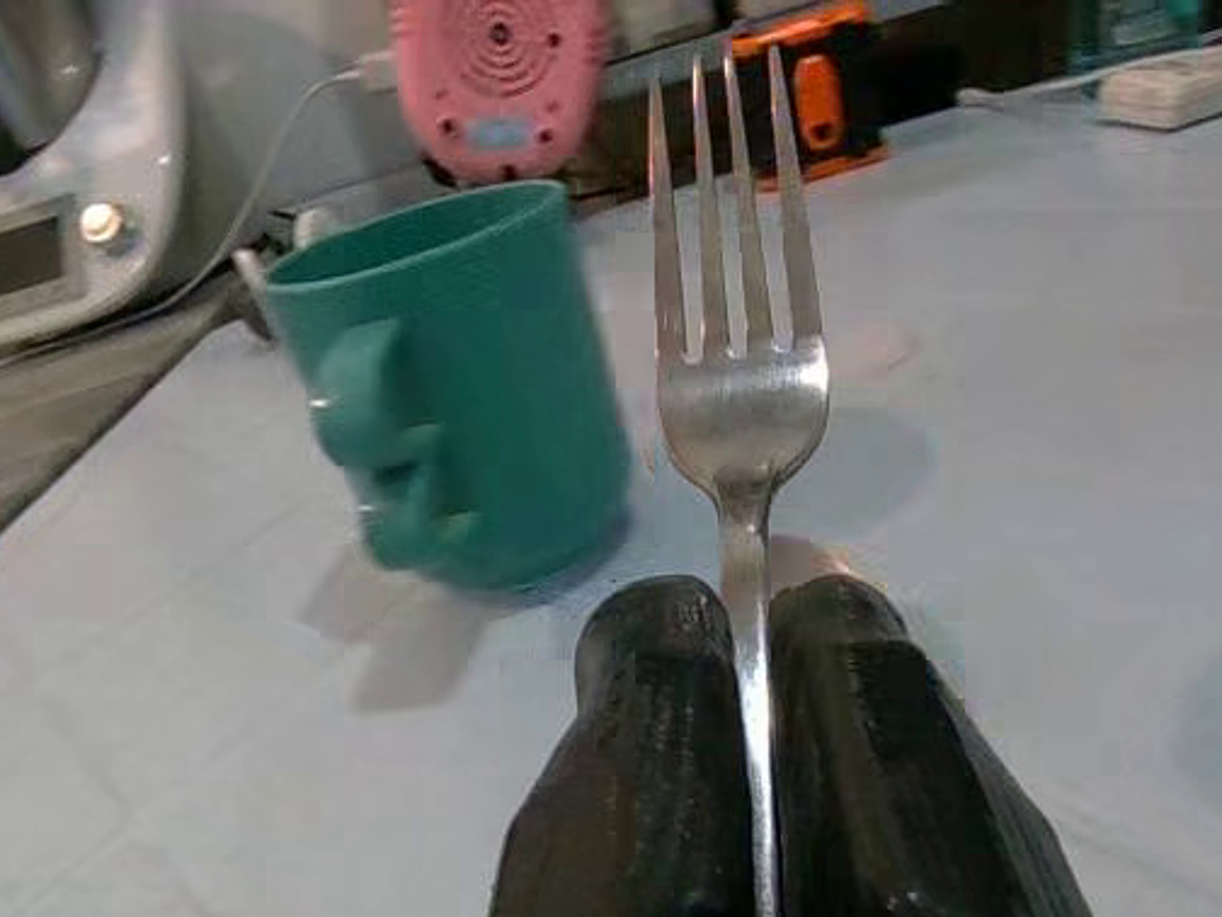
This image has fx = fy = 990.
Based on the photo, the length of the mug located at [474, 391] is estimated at 0.109 meters.
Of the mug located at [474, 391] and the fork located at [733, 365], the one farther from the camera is the mug.
